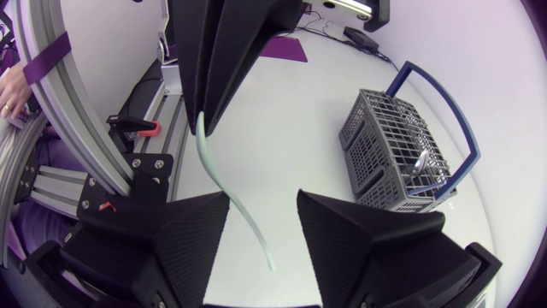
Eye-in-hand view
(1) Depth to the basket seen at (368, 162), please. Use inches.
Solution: 11.0 inches.
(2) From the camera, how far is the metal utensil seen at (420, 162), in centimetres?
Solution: 18.6 centimetres.
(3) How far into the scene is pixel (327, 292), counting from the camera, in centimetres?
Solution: 7.0 centimetres.
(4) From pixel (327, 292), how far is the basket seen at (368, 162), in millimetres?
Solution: 252 millimetres.
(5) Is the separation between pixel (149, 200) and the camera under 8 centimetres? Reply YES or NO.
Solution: NO.
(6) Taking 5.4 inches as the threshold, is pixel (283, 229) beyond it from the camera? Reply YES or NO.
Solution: YES.
